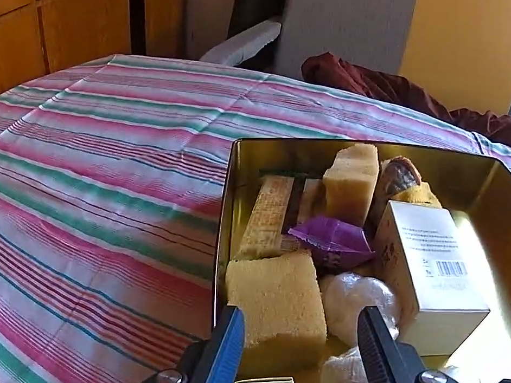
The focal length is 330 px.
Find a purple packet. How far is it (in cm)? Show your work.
Pixel: (339, 244)
Opposite edges: (311, 253), (361, 228)
Size in the image = √((361 - 311)² + (253 - 228)²) = 56 px
Real size ≈ 3.8 cm
Depth = focal length · real size / size in the image = 330 · 3.8 / 56 = 22.4 cm
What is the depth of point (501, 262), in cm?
27.5
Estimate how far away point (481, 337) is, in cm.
21.9
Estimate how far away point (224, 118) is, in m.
0.39
